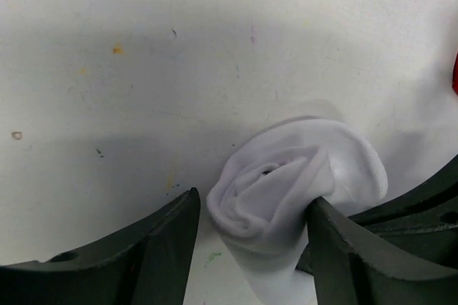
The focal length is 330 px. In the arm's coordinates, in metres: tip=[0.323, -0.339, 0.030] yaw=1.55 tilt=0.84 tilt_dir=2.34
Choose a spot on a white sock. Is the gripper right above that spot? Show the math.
White sock: at (300, 161)
Spot straight below the gripper: (251, 198)
Offset right in the picture ≈ 0.018 m
Offset up in the picture ≈ 0.017 m
Picture right, in the arm's axes = (cos(yaw), sin(yaw)) = (cos(1.55), sin(1.55)) = (0.021, 1.000)
Picture up, in the arm's axes = (-sin(yaw), cos(yaw)) = (-1.000, 0.021)
Move = offset right × picture right + offset up × picture up = 0.018 × (0.021, 1.000) + 0.017 × (-1.000, 0.021) = (-0.017, 0.018) m
Goal = tip + move = (0.323, -0.339) + (-0.017, 0.018) = (0.306, -0.321) m
Length of the move = √((-0.017)² + 0.018²) = 0.025 m
Lined up (within 0.02 m)? 0.025 ≥ 0.02, so no
